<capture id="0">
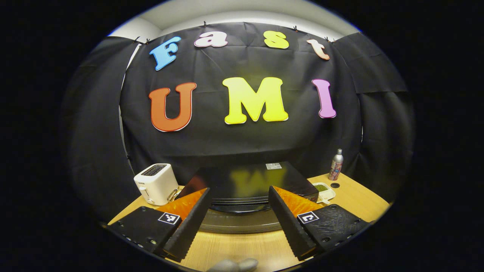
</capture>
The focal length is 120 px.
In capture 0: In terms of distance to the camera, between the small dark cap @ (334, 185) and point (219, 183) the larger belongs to the small dark cap @ (334, 185).
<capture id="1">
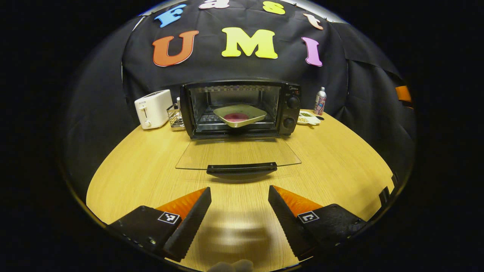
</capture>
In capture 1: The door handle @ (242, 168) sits 229 mm from the camera.
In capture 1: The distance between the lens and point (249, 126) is 372 mm.
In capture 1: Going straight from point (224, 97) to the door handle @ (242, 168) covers 420 mm.
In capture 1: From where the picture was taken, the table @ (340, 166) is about 256 mm away.
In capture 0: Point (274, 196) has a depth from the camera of 119 mm.
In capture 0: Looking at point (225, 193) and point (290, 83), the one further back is point (290, 83).
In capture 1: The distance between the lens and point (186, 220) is 66 mm.
